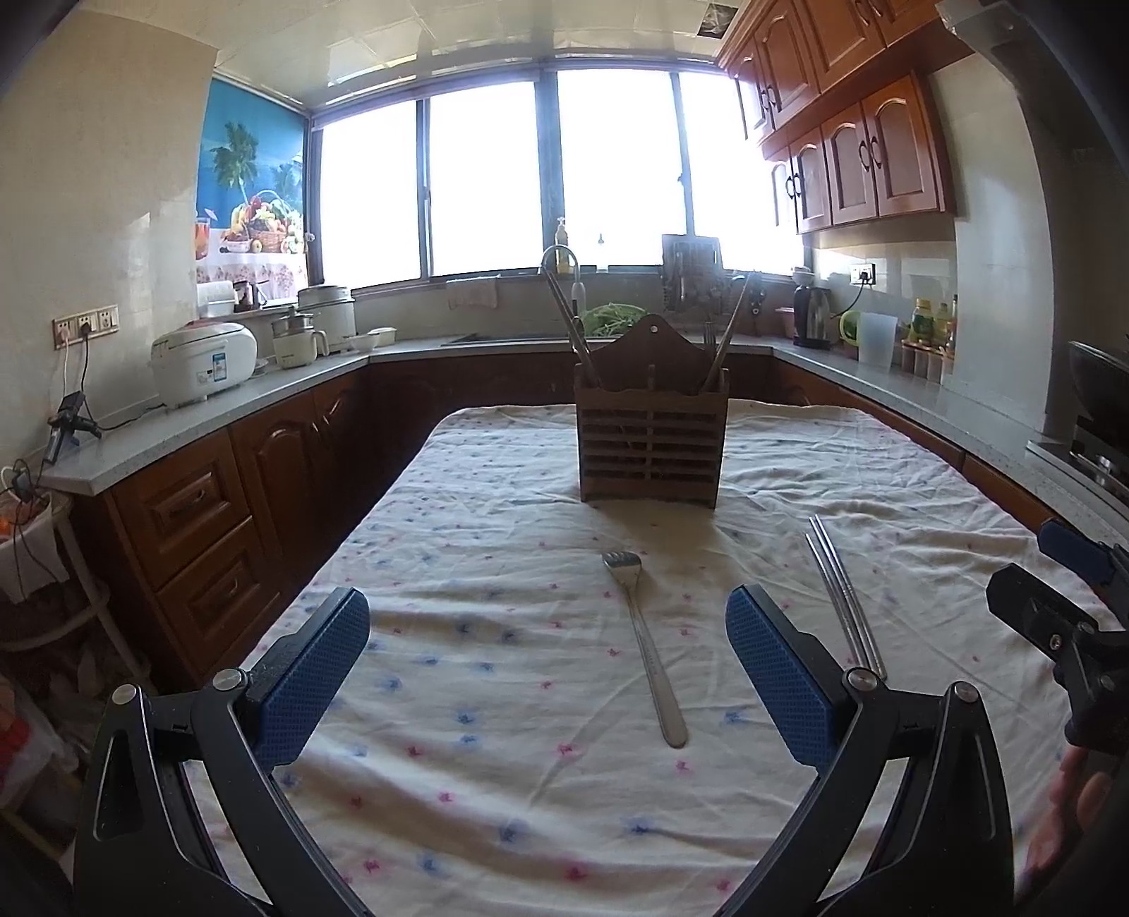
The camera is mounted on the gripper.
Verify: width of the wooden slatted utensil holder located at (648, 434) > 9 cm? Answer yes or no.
yes
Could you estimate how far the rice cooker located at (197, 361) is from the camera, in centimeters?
89.0 cm or so.
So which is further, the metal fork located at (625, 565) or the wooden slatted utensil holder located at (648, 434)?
the wooden slatted utensil holder
